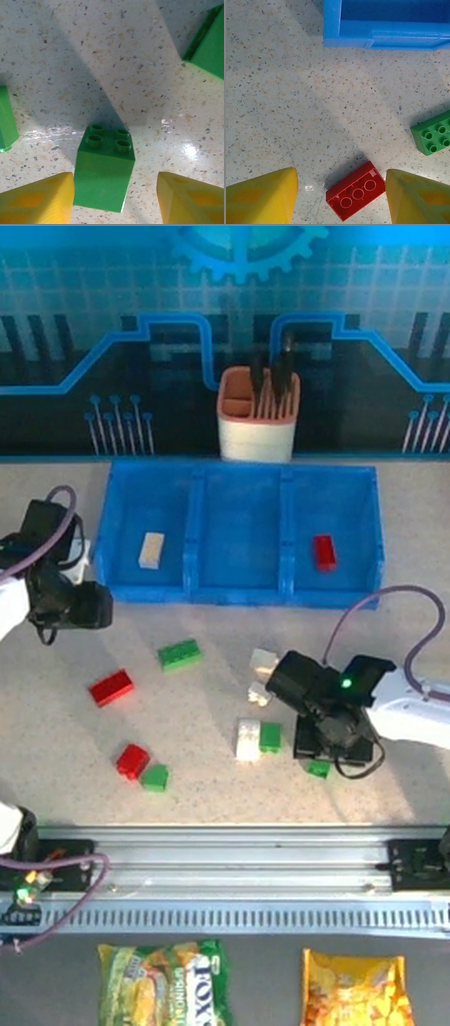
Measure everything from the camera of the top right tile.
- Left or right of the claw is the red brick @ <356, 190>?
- Right.
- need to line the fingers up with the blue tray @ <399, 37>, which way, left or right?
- Right.
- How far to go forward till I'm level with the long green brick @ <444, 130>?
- About 100 millimetres.
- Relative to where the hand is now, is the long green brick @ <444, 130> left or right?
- Right.
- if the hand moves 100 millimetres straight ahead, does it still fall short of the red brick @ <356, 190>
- No.
